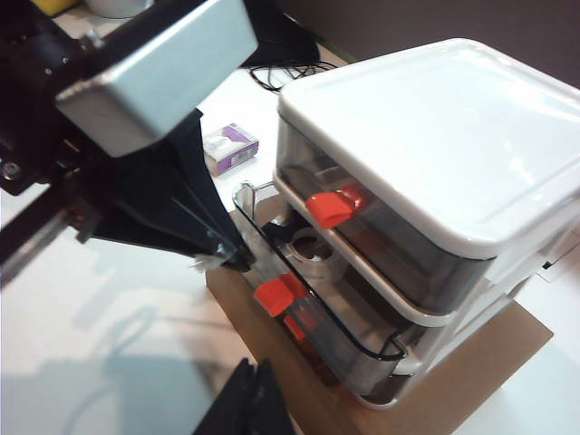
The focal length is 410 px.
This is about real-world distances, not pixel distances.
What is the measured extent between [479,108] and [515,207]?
7.4cm

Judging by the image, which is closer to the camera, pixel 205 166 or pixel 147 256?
pixel 205 166

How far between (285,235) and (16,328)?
0.907 feet

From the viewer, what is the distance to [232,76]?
0.737m

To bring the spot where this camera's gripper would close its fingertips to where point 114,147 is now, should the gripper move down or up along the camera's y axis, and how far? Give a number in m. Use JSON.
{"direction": "up", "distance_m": 0.060}

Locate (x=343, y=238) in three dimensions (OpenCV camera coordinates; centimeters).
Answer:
(2.4, 1.1, 20.4)

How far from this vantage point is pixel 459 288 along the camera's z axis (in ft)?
0.529

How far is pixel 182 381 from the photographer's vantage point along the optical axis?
0.343 m

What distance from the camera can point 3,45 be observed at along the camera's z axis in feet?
0.542

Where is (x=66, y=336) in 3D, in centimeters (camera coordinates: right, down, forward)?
(-19.9, 10.5, 36.1)

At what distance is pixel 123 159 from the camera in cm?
18.0

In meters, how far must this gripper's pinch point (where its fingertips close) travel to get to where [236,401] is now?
0.013

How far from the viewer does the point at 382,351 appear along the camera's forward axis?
212 mm

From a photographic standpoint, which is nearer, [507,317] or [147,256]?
[507,317]

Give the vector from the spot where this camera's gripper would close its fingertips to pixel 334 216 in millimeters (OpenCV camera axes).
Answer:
(27, -37, 91)

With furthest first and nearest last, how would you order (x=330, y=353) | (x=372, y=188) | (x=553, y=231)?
(x=330, y=353) > (x=553, y=231) > (x=372, y=188)

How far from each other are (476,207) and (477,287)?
3.5cm

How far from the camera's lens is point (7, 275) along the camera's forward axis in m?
0.169

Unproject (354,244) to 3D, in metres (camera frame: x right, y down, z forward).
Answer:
(0.029, 0.014, 0.200)

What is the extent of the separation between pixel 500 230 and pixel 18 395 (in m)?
0.364

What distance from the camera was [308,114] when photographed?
0.613 feet

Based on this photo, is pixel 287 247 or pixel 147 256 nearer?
pixel 287 247

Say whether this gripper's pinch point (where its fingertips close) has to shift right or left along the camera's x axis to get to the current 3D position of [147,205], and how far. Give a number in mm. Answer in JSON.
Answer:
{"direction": "left", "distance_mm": 58}

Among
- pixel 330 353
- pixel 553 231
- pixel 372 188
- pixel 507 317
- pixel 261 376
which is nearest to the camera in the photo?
pixel 261 376

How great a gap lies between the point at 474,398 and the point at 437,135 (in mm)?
177

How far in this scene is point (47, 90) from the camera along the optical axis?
164mm
